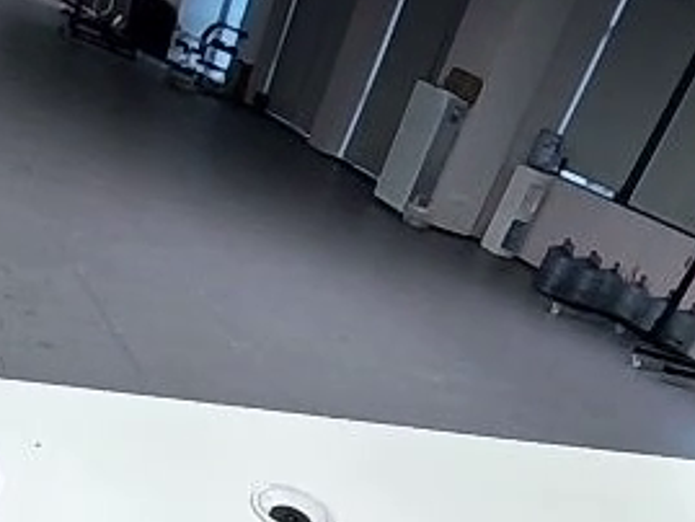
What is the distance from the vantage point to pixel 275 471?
1.709 feet

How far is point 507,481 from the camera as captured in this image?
645mm

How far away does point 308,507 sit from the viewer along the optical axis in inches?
19.37

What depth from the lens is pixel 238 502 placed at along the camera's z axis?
0.47 m
